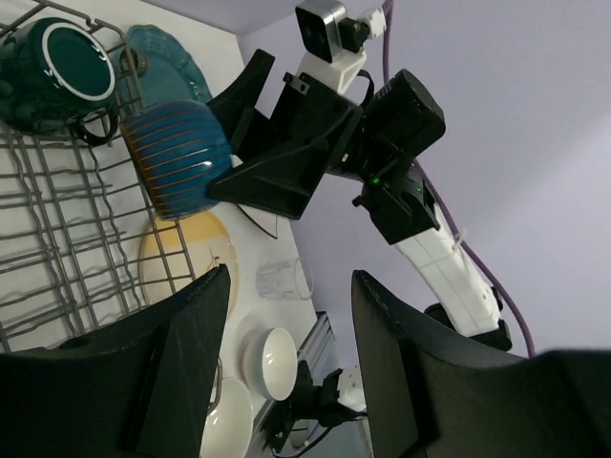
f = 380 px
Q: Suppose a toss meant for the blue ribbed mug at [177, 143] hit the dark mug at [55, 71] instead. Did it go wide to the right or left of the target, as seen by the camera?
A: Left
Q: If a text caption were centered exactly between the blue ribbed mug at [177, 143] and the dark mug at [55, 71], on which side of the caption would the blue ribbed mug at [177, 143] be: left or right?
A: Right
